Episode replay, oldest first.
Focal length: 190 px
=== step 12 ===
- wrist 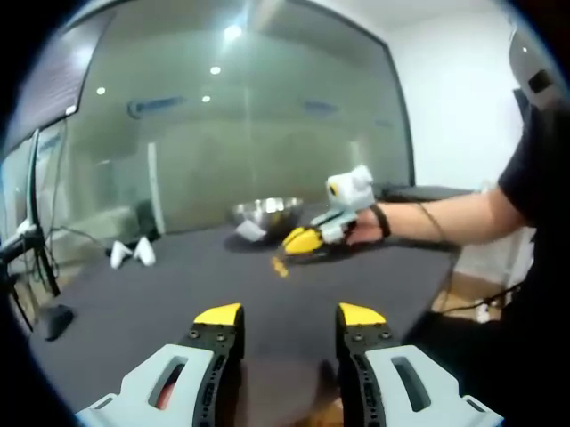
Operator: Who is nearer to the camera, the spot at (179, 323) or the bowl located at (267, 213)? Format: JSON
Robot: {"value": "spot at (179, 323)"}
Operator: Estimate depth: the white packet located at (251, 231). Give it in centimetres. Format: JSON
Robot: {"value_cm": 41.2}
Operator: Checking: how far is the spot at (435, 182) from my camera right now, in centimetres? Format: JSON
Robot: {"value_cm": 140.0}
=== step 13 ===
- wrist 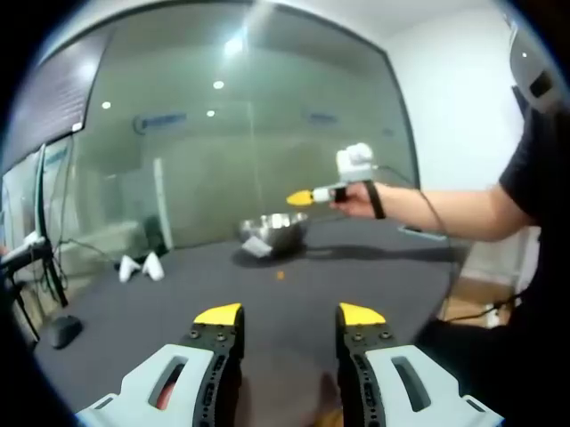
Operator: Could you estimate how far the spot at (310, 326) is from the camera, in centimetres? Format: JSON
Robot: {"value_cm": 20.6}
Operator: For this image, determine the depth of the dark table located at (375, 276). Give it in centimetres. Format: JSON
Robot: {"value_cm": 29.9}
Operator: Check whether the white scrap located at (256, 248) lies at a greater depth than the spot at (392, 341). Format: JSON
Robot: {"value": true}
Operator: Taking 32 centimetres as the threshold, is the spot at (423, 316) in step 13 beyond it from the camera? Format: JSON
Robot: {"value": false}
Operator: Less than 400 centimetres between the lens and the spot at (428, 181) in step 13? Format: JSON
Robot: {"value": true}
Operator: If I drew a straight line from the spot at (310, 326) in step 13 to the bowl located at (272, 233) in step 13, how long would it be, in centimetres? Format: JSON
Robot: {"value_cm": 23.1}
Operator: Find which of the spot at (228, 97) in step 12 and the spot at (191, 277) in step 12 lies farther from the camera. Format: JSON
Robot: {"value": "spot at (228, 97) in step 12"}
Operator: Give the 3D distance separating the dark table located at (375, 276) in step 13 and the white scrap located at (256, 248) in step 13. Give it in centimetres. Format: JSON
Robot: {"value_cm": 26.3}
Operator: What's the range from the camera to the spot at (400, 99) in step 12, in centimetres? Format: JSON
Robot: {"value_cm": 132.0}
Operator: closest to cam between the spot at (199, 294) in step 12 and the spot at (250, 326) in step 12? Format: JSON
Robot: {"value": "spot at (250, 326) in step 12"}
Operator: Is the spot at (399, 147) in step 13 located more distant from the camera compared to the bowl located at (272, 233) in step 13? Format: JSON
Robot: {"value": true}
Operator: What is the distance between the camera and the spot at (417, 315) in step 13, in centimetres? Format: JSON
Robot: {"value_cm": 17.4}
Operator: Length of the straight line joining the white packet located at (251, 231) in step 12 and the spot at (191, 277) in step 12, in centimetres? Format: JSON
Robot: {"value_cm": 16.7}
